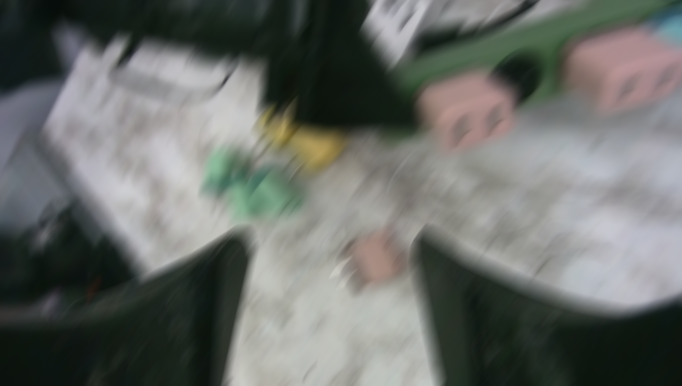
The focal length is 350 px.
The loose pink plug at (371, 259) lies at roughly 0.305 m from the camera.
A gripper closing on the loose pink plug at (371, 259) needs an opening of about 0.051 m.
